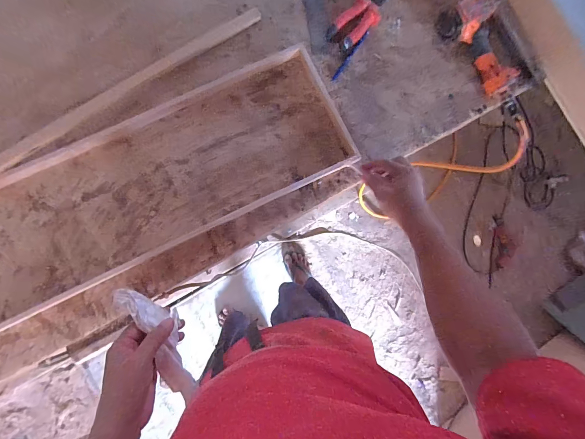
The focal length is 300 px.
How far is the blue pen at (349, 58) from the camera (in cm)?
60.4
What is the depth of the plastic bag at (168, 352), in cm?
42.9
